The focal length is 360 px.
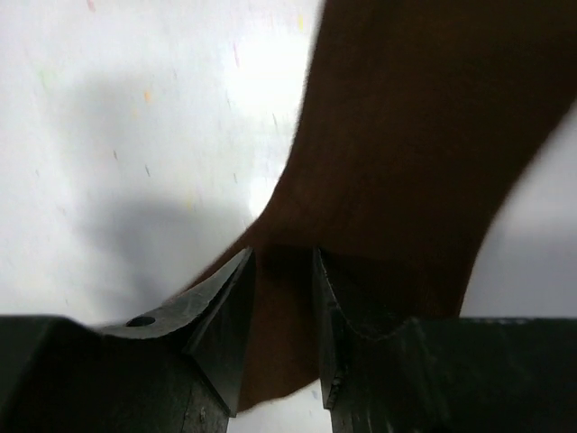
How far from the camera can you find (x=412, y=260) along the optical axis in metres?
0.129

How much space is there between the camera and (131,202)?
0.201 m

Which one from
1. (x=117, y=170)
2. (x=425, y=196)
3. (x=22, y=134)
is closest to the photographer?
(x=425, y=196)

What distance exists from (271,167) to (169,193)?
6.5 cm

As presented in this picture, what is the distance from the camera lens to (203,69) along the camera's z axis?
155mm

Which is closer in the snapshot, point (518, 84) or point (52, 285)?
point (518, 84)

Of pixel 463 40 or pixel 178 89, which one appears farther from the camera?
pixel 178 89

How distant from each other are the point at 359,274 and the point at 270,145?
6.4 centimetres

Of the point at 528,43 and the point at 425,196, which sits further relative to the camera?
the point at 425,196

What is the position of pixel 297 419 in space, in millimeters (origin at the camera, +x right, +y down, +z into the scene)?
(1, 106, 182)

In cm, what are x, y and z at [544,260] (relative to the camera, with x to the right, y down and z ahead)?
(7.9, 1.5, 11.2)

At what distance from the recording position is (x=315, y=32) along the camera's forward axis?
0.127 m

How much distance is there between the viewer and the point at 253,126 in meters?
0.150

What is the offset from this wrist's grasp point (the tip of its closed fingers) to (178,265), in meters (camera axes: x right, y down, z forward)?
(-0.060, 0.010, 0.046)

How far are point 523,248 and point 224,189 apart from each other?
0.398 feet

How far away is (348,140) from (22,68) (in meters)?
0.218

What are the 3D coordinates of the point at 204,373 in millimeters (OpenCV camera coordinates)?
(-20, 35, 77)

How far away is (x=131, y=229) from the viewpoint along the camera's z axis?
0.207 meters

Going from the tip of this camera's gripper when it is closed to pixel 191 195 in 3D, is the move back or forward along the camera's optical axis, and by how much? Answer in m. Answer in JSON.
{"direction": "forward", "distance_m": 0.028}

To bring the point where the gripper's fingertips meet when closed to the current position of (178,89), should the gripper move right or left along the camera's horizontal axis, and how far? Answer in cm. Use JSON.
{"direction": "left", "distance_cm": 4.9}

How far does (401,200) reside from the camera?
0.125m

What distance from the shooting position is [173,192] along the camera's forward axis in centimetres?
18.3

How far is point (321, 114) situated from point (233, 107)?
43 millimetres

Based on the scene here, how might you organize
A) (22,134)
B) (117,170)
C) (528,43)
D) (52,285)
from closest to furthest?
(528,43)
(117,170)
(22,134)
(52,285)

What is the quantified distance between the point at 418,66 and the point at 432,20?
0.044 ft

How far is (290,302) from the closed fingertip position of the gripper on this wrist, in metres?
0.024

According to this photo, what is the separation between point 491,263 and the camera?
120 mm
